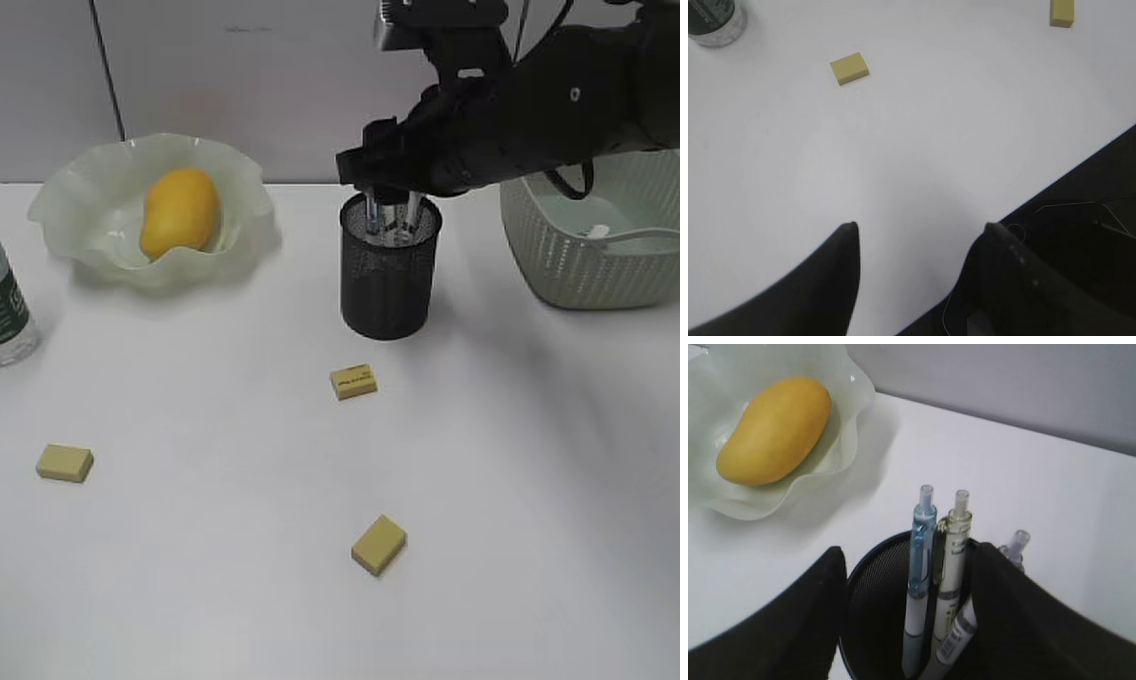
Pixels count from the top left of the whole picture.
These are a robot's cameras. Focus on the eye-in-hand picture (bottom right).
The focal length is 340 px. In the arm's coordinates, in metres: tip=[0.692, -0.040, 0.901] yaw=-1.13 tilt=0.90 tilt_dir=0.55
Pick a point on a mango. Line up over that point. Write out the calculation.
Mango: pixel (774, 431)
Where the gripper would land: (923, 601)
Offset right in the image ≈ -0.120 m
Offset up in the image ≈ 0.145 m
Image right, in the arm's axes = (cos(yaw), sin(yaw)) = (cos(-1.13), sin(-1.13)) = (0.427, -0.904)
Image up, in the arm's axes = (-sin(yaw), cos(yaw)) = (0.904, 0.427)
Move = offset right · image right + offset up · image up = -0.120 · (0.427, -0.904) + 0.145 · (0.904, 0.427) = (0.080, 0.170) m
New position = tip + move = (0.692, -0.040) + (0.080, 0.170) = (0.772, 0.130) m
Distance to move = √(0.080² + 0.170²) = 0.188 m
Lined up already (within 0.02 m)? 0.188 ≥ 0.02, so no
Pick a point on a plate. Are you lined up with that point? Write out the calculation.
Plate: pixel (853, 410)
Where the gripper would land: (923, 601)
Offset right in the image ≈ -0.062 m
Offset up in the image ≈ 0.178 m
Image right, in the arm's axes = (cos(yaw), sin(yaw)) = (cos(-1.13), sin(-1.13)) = (0.427, -0.904)
Image up, in the arm's axes = (-sin(yaw), cos(yaw)) = (0.904, 0.427)
Move = offset right · image right + offset up · image up = -0.062 · (0.427, -0.904) + 0.178 · (0.904, 0.427) = (0.134, 0.132) m
New position = tip + move = (0.692, -0.040) + (0.134, 0.132) = (0.826, 0.092) m
Distance to move = √(0.134² + 0.132²) = 0.188 m
Lined up (within 0.02 m)? 0.188 ≥ 0.02, so no
